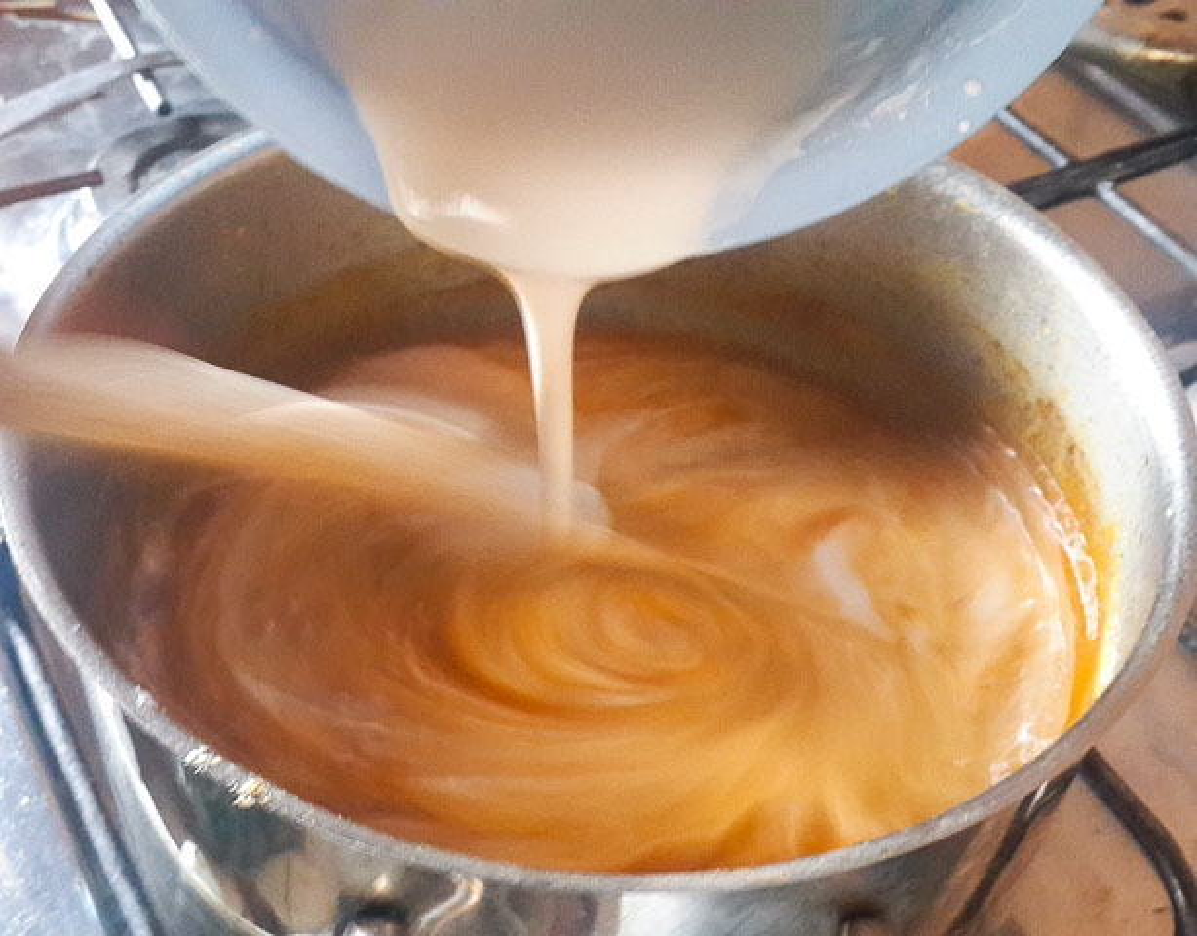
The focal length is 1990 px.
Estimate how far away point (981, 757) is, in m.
0.494
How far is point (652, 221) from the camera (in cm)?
44.6
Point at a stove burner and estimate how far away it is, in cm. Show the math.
Position in the image: (156, 153)
Edges: (90, 190), (231, 114)
Size in the image = sqrt((231 - 90)**2 + (190 - 114)**2) = 160 px
Physical size ~ 4.5 cm
Distance = focal length * physical size / size in the image = 1990 * 4.5 / 160 = 56.0 cm
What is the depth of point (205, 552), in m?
0.532
